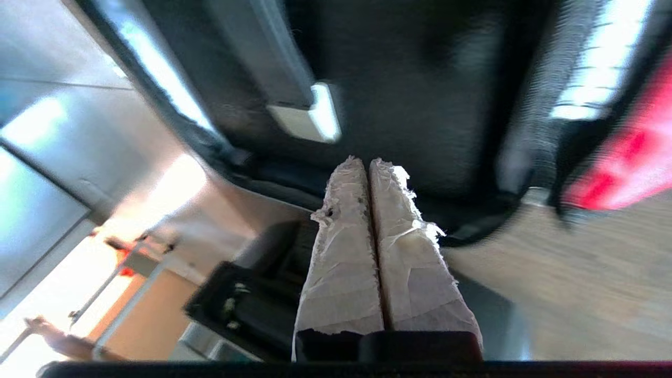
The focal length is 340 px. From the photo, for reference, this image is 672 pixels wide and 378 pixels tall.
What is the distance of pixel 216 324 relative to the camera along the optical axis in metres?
0.417

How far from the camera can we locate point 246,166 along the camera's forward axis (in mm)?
263

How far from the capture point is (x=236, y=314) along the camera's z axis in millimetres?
415

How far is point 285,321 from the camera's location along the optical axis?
388 millimetres

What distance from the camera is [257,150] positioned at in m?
0.259
